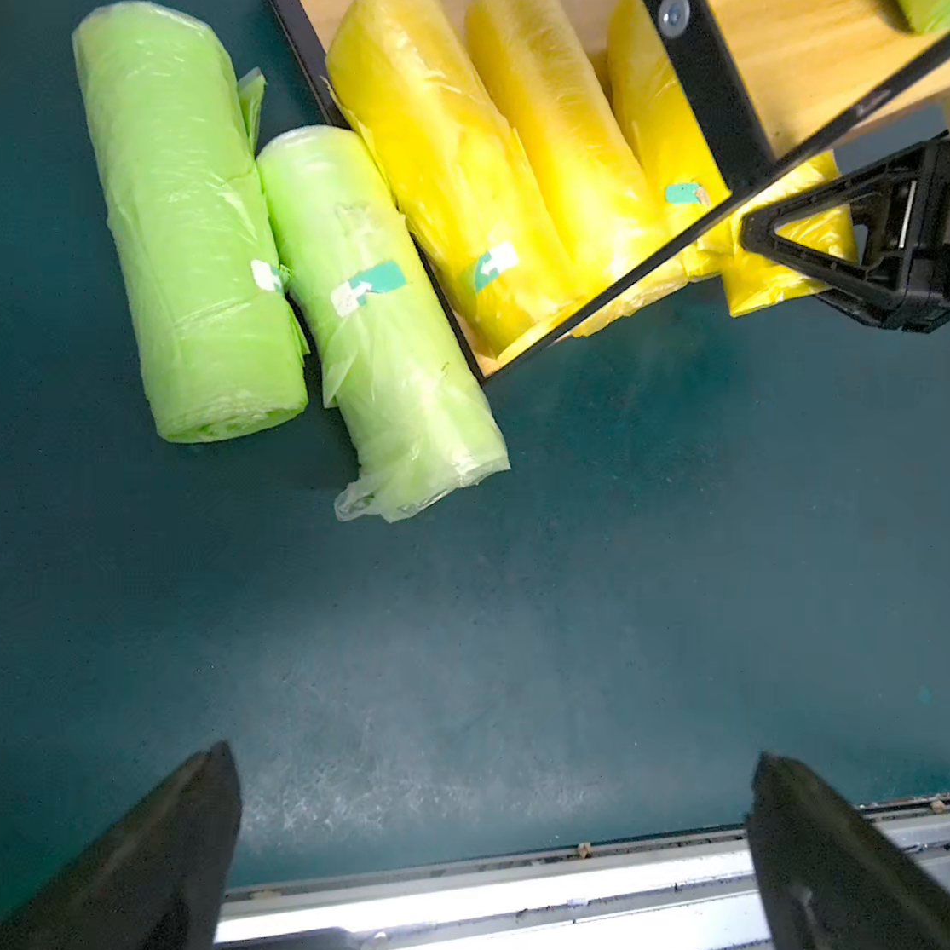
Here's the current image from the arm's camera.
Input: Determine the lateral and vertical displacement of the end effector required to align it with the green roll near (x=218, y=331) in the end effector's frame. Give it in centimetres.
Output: 9.0 centimetres to the left, 4.0 centimetres up
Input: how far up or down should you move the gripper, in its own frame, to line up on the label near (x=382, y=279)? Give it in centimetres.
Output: 5.0 centimetres up
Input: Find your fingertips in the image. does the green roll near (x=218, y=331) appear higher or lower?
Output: Higher
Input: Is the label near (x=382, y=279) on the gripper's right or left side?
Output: Left
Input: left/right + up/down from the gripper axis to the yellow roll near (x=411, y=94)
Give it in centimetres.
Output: 3.2 centimetres to the left, 10.7 centimetres up
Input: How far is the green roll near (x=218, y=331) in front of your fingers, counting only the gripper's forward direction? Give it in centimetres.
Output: 12.3 centimetres
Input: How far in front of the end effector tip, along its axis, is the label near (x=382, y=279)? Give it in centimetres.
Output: 15.6 centimetres
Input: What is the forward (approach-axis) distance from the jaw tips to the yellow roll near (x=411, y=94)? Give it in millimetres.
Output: 191 millimetres
